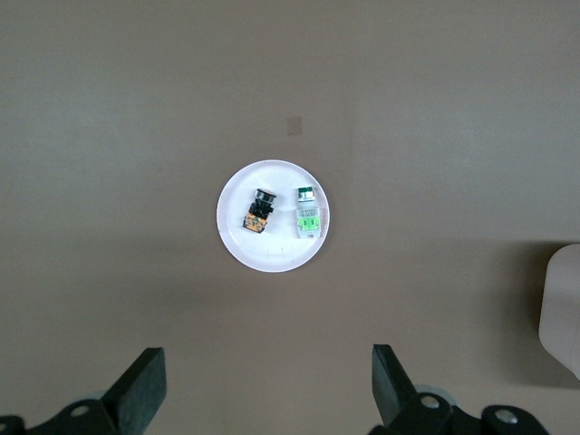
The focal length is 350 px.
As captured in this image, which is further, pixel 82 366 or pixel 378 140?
pixel 82 366

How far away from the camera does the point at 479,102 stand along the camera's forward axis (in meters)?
0.560

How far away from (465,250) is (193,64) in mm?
542

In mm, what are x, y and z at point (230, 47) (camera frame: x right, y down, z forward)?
(-99, -278, 558)

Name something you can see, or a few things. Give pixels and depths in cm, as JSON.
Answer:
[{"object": "green-and-white switch", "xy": [308, 213], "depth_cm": 56.0}, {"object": "orange switch", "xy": [259, 209], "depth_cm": 56.2}, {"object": "small white plate", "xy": [272, 256], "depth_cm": 59.9}]

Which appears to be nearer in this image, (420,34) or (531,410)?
(420,34)

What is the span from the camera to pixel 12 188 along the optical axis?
0.592 meters

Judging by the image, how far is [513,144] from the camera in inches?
22.28

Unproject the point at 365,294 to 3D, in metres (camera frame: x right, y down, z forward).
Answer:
(0.125, 0.126, 0.601)

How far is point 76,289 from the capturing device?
2.002 ft

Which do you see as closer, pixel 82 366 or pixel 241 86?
pixel 241 86

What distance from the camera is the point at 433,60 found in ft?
1.816

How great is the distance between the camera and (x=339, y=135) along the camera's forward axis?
571 millimetres

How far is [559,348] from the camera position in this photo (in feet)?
1.683

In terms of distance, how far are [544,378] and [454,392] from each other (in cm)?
15.6

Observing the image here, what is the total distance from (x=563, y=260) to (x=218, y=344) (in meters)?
0.572

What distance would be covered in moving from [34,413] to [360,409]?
59.3 cm

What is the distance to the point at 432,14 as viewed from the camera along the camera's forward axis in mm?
546
